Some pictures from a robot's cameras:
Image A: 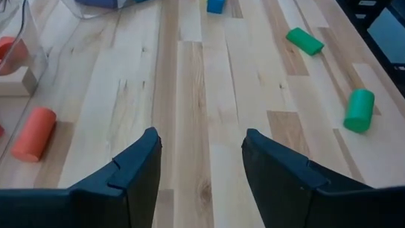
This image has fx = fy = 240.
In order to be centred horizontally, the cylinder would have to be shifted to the right.
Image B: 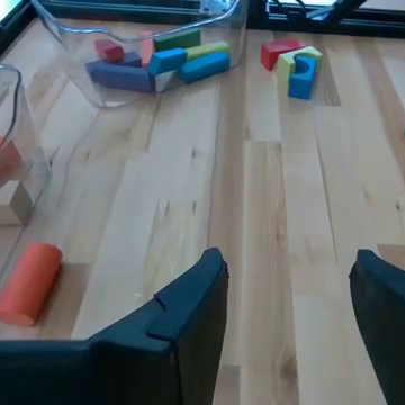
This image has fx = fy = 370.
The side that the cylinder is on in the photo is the left.
